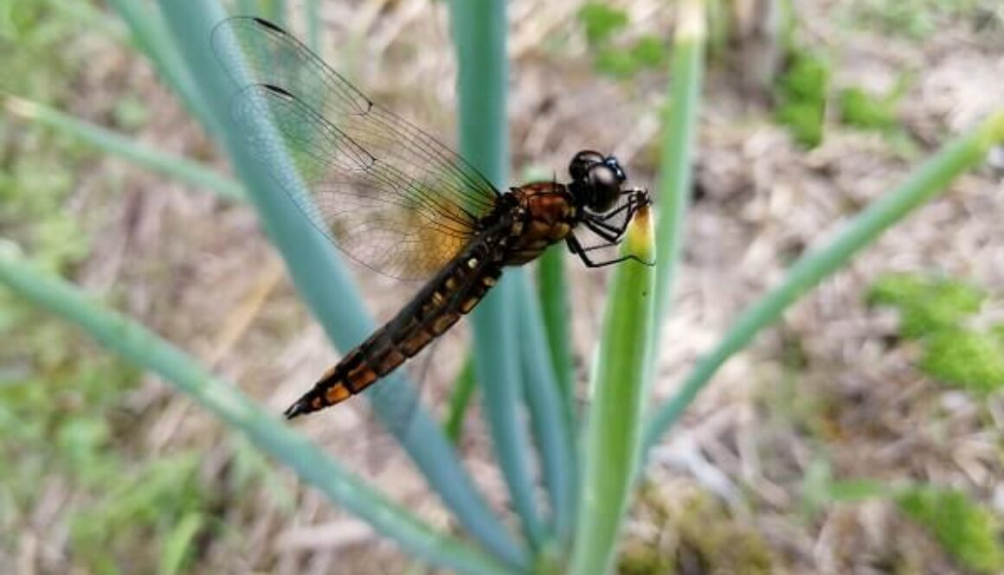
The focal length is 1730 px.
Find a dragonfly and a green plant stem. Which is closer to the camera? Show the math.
Dragonfly: at (405, 197), depth ≈ 17.0 cm
Green plant stem: at (615, 405), depth ≈ 14.5 cm
Comparison: 14.5 < 17.0
Answer: green plant stem
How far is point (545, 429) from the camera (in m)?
0.208
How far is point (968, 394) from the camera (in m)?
0.229
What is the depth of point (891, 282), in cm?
24.3
